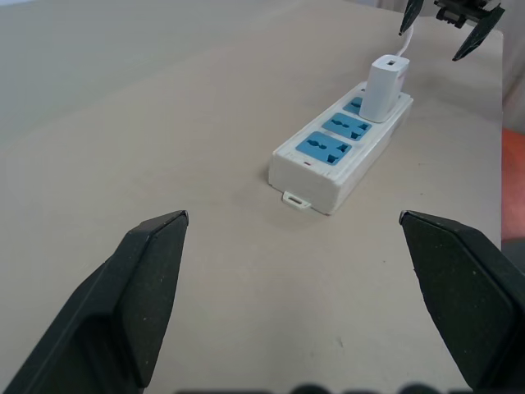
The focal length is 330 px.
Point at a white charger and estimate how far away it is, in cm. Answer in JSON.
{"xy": [389, 70], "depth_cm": 25.5}
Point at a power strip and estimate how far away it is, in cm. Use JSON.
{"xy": [316, 168], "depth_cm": 22.3}
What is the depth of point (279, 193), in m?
0.250
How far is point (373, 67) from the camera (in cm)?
26.0
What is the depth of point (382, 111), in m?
0.271
